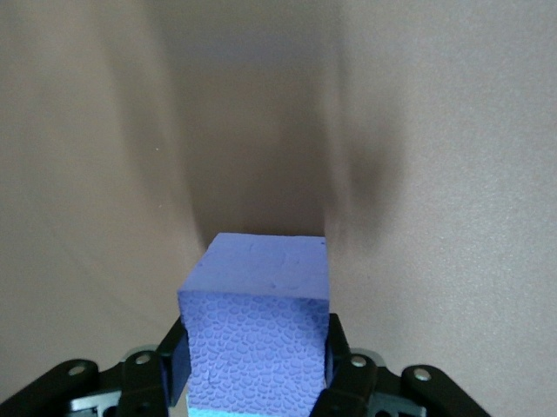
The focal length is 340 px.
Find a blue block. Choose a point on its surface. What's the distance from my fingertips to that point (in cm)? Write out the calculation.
Where the fingertips would meet: at (260, 339), depth ≈ 16.4 cm
Blue block: at (254, 297), depth ≈ 12.7 cm
Forward = object depth - fingertip depth = 12.7 - 16.4 = -3.7 cm
Right of the fingertips ≈ 0.0 cm
Down from the fingertips ≈ -3.0 cm
Straight-line distance = √(forward² + right² + down²) = √((-3.7)² + 0.0² + (-3.0)²) = 4.8 cm
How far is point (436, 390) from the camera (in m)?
0.10
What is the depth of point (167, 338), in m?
0.13
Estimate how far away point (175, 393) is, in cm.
12.3
